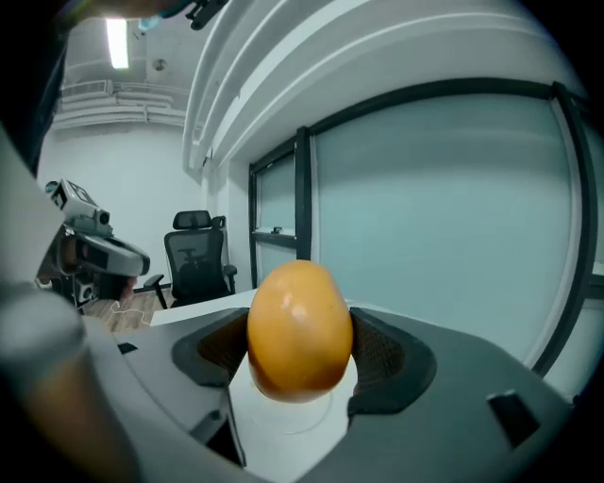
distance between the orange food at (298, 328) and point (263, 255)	68.8 inches
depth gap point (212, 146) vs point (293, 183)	19.4 inches
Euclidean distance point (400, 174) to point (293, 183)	33.9 inches
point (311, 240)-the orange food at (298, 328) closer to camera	the orange food at (298, 328)
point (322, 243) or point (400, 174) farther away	point (322, 243)
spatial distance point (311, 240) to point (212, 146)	80.9 inches
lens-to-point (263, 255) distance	68.8 inches
